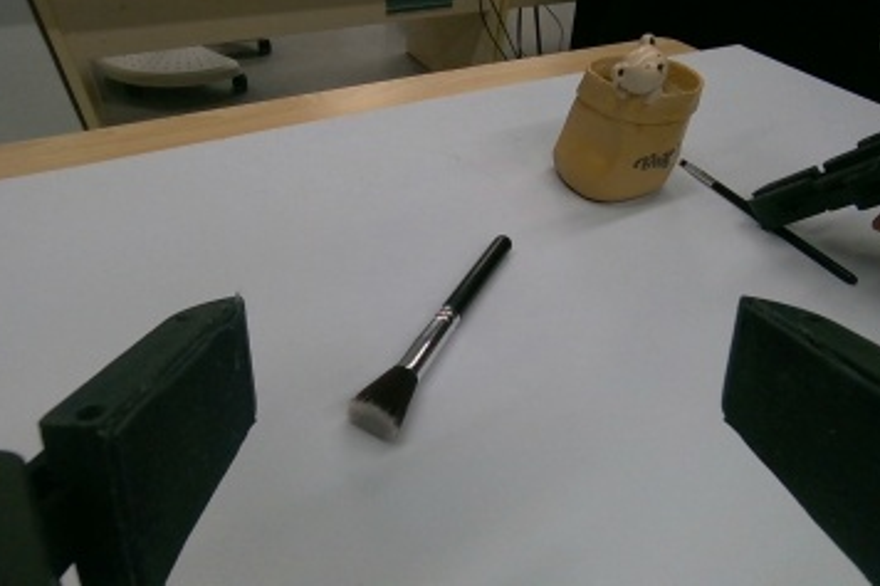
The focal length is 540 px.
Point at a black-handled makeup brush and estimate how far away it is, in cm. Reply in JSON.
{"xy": [379, 404], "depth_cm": 22.4}
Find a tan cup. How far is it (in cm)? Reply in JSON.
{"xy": [616, 152], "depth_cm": 34.4}
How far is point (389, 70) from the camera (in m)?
2.053
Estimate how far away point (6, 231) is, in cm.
31.5
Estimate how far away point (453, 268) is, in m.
0.314
